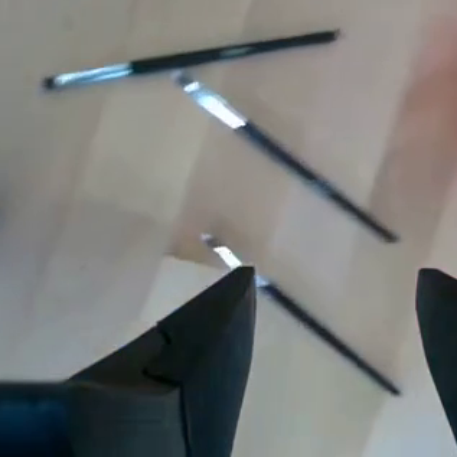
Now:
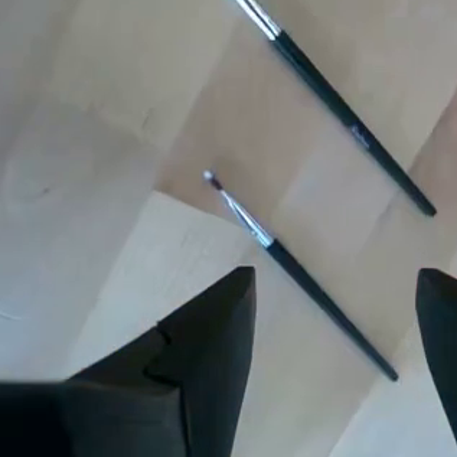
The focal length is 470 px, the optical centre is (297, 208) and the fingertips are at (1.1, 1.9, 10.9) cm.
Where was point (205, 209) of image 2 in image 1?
[209, 264]
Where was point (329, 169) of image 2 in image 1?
[301, 216]
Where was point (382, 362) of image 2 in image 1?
[383, 380]
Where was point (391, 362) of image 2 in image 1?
[391, 379]
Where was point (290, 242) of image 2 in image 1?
[281, 281]
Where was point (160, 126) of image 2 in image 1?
[164, 204]
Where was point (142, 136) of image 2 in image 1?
[151, 215]
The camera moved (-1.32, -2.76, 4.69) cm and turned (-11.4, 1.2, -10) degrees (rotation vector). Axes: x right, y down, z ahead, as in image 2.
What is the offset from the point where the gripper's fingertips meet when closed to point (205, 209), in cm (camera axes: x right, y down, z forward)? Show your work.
In image 1: (209, 264)
Lens distortion: small
Without the rotation = (209, 264) rotated by (11.4, -1.2, 10) degrees = (199, 154)
Disparity in y = 154 − 209 = -55 px
Pixels from centre = 154 − 208 = -54 px
Depth = (focal length × move down − pixels from centre × move ahead) ÷ disparity = (470 × (-2.76) − (-54) × 4.69) ÷ (-55) = (-1297.2 − (-253.26)) ÷ (-55) = -1043.94 ÷ (-55) = 19.0 cm
Right of the camera = (x − centre x) × depth ÷ focal length = (205 − 297) × 19.0 ÷ 470 = -3.7 cm
Down from the camera = (y − centre y) × depth ÷ focal length = (209 − 208) × 19.0 ÷ 470 = 0.0 cm
Offset = (right, down, depth) − fingertips = (-3.7, 0.0, 19.0) − (1.1, 1.9, 10.9) = (-4.8, -1.9, 8.1) cm
If I closed now, would that point be between the fingertips? no
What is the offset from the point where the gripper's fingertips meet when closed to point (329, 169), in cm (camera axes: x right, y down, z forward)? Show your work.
In image 1: (301, 216)
Lens distortion: small
Without the rotation = (301, 216) rotated by (11.4, -1.2, 10) degrees = (298, 122)
Disparity in y = 122 − 169 = -47 px
Pixels from centre = 122 − 208 = -86 px
Depth = (focal length × move down − pixels from centre × move ahead) ÷ disparity = (470 × (-2.76) − (-86) × 4.69) ÷ (-47) = (-1297.2 − (-403.34)) ÷ (-47) = -893.86 ÷ (-47) = 19.0 cm
Right of the camera = (x − centre x) × depth ÷ focal length = (329 − 297) × 19.0 ÷ 470 = 1.3 cm
Down from the camera = (y − centre y) × depth ÷ focal length = (169 − 208) × 19.0 ÷ 470 = -1.6 cm
Offset = (right, down, depth) − fingertips = (1.3, -1.6, 19.0) − (1.1, 1.9, 10.9) = (0.2, -3.5, 8.1) cm
If I closed now, would that point be between the fingertips? no
